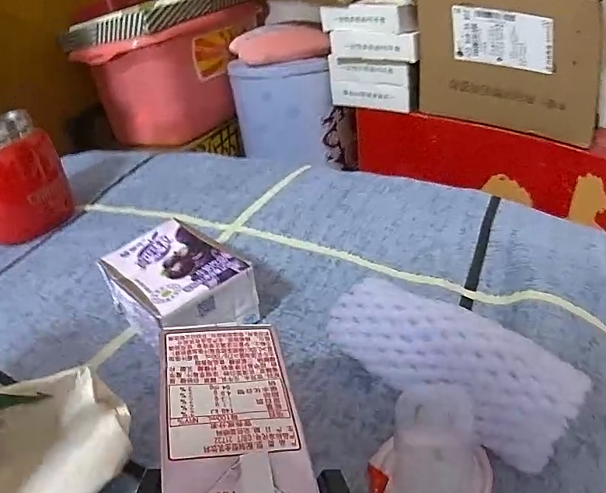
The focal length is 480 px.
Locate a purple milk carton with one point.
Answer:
(176, 279)

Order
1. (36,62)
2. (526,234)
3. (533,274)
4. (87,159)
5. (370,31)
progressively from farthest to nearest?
1. (36,62)
2. (370,31)
3. (87,159)
4. (526,234)
5. (533,274)

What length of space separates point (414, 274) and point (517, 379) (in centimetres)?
11.8

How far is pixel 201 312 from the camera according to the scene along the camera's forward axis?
8.24 inches

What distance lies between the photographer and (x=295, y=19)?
782 millimetres

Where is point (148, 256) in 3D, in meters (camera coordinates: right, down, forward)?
(-0.079, 0.003, 0.238)

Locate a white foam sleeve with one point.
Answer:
(460, 357)

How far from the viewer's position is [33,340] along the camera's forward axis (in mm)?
240

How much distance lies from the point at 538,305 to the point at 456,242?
0.074 m

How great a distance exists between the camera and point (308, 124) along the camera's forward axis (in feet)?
2.421

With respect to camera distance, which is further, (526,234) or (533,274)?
(526,234)

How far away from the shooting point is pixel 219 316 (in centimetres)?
21.8

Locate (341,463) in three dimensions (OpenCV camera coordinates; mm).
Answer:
(16, 81, 167)

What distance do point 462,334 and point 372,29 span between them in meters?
0.543

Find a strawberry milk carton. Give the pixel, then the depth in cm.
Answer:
(235, 403), 11.8 cm

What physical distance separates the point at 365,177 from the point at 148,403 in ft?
0.812

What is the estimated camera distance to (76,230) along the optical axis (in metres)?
0.349

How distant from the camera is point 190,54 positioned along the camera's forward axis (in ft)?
2.374

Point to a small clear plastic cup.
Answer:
(433, 466)

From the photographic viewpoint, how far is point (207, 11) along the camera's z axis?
719mm

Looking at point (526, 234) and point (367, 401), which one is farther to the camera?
point (526, 234)
